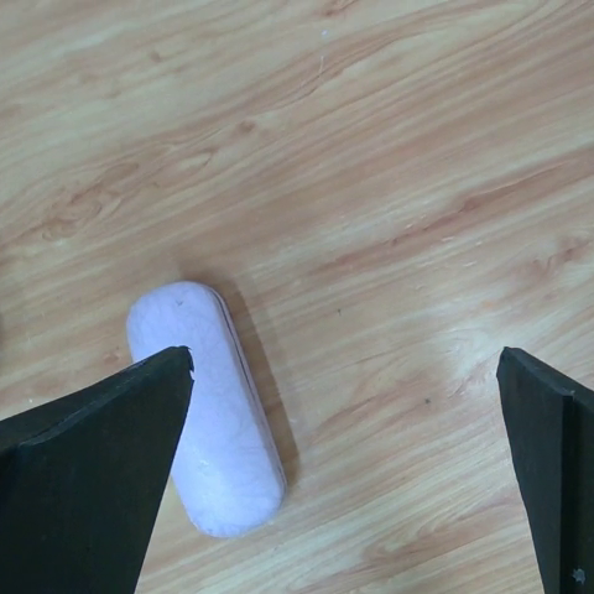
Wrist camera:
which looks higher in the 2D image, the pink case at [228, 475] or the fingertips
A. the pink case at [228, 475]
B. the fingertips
B

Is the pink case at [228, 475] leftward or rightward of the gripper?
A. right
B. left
B

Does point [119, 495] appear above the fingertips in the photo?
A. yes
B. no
B

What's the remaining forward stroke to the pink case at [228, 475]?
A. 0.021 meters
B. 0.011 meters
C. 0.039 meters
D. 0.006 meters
C

